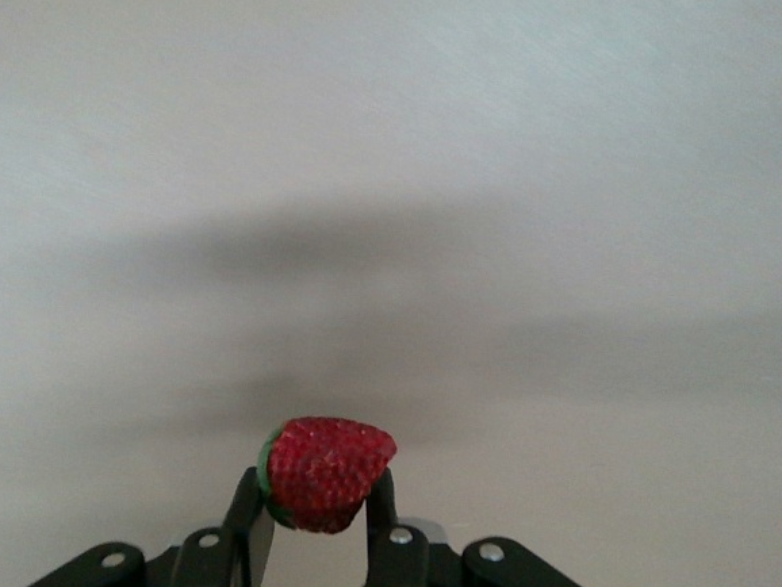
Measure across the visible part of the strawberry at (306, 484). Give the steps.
Actual span ~ 3.4 cm
Edge pixels: (281, 523), (349, 419)
Apparent span = sqrt((349 - 281)**2 + (523 - 419)**2) = 124 px
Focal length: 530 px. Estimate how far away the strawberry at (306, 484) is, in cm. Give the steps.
Distance from the camera = focal length * actual span / apparent span = 530 * 3.4 / 124 = 14.5 cm
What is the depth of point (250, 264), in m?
0.240
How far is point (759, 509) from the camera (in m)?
0.241
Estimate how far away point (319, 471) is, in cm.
14.1
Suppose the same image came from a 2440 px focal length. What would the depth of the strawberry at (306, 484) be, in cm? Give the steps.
Distance from the camera = focal length * actual span / apparent span = 2440 * 3.4 / 124 = 66.9 cm
